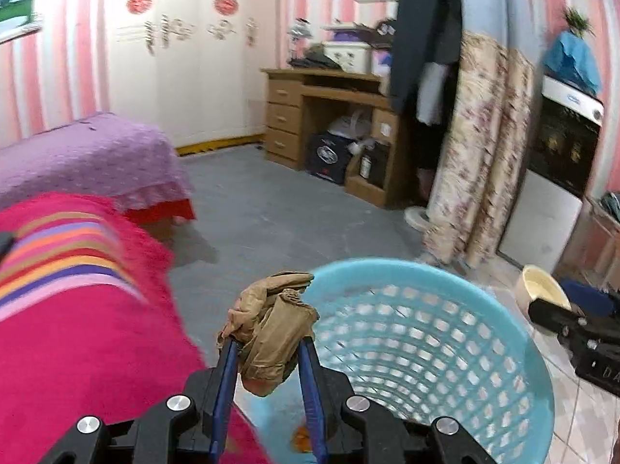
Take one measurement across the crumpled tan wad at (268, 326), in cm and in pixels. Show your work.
Physical span ≈ 5.2 cm
Edge pixels: (241, 378), (297, 272)
Apparent span = sqrt((297 - 241)^2 + (378 - 272)^2) = 120 px
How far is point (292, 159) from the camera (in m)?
2.018
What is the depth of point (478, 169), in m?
0.824
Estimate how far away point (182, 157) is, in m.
2.305
